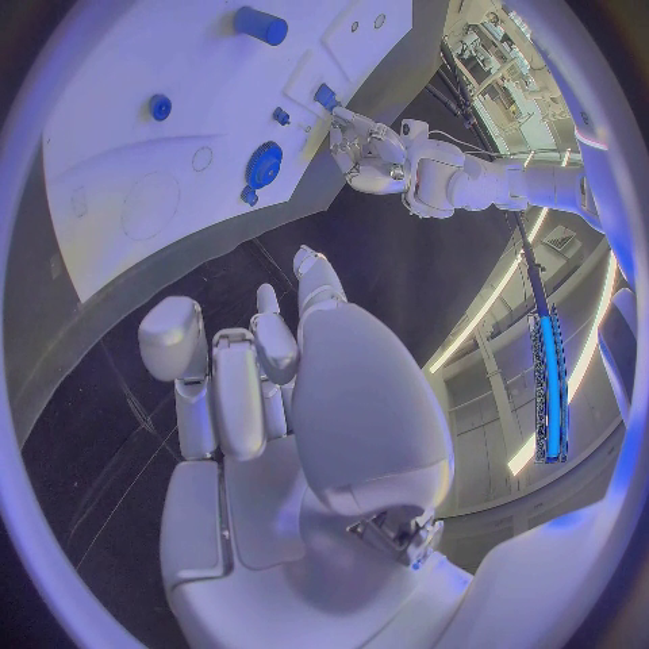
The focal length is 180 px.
Length of the straight line joining the point at (171, 456) and the point at (386, 283)?
[1] 2627 mm
[2] 545 mm
[3] 1197 mm

3

Length of the straight line joining the point at (218, 133) and the point at (464, 422)?
[1] 4567 mm
[2] 3227 mm

2

Length of the straight line joining the point at (391, 284) and the point at (211, 198)?
[1] 986 mm
[2] 449 mm
[3] 2165 mm
[4] 4751 mm

1

Which object, the point at (386, 283) or the point at (218, 133), has more distance to the camera?
[1] the point at (218, 133)
[2] the point at (386, 283)

2

Is the point at (464, 422) set back farther from the camera than the point at (211, 198)?
[1] No
[2] Yes

2

What's the depth of the point at (391, 284) in this frame?
[1] 493 mm
[2] 1000 mm

2

